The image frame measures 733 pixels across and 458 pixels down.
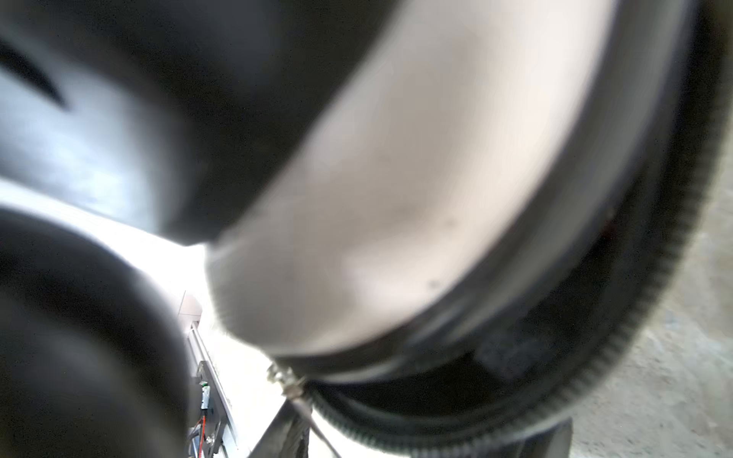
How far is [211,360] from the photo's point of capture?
526mm

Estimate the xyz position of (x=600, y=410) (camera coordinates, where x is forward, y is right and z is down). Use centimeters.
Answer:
(11.2, 10.9, 6.6)

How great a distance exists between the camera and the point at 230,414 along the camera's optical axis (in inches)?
15.60

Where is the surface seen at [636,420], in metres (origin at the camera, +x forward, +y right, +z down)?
(0.104, 0.116, 0.066)

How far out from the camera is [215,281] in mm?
113

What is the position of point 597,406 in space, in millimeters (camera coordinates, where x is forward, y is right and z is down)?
(113, 108, 66)

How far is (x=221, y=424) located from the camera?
1.308 feet

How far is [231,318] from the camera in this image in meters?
0.108

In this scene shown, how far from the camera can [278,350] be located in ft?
0.319

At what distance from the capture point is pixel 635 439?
0.338 feet

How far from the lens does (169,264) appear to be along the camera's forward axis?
0.405 feet

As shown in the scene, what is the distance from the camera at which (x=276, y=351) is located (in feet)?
0.320
